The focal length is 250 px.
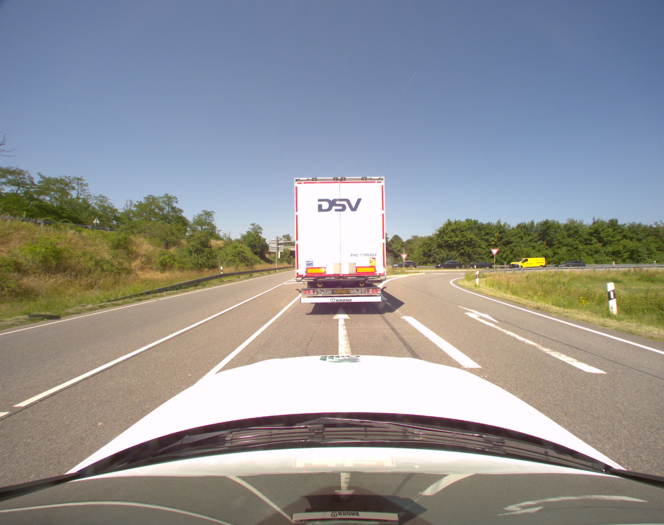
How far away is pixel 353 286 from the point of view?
31.6 feet

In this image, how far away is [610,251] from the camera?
4975 centimetres

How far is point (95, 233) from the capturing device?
20035mm

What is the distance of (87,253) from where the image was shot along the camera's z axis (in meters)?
14.7

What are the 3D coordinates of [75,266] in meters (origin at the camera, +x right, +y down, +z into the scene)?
(-15.16, 0.33, 14.41)

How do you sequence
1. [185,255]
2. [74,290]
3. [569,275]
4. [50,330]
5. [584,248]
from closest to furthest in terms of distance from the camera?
[50,330]
[74,290]
[185,255]
[569,275]
[584,248]

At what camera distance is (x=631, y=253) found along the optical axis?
49.3m

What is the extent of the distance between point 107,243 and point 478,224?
58837 millimetres

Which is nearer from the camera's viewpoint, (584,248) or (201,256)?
(201,256)

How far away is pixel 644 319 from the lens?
7626 mm

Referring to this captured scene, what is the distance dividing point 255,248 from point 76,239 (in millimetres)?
53937

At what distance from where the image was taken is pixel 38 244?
12487 millimetres

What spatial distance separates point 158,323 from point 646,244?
81257 millimetres

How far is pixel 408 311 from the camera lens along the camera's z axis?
7.77 metres

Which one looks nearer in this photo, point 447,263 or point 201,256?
point 201,256

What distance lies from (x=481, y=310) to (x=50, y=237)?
945 inches

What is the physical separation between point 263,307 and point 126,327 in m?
3.68

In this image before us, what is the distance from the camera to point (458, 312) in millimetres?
7455

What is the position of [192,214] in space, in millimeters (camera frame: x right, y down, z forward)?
(-43132, -13675, 74503)

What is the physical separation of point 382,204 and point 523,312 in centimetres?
535

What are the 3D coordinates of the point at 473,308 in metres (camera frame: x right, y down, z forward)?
(4.39, 1.52, 8.00)

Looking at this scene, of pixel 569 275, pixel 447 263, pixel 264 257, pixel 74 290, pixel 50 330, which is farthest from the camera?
pixel 264 257

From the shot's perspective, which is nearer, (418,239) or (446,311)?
(446,311)
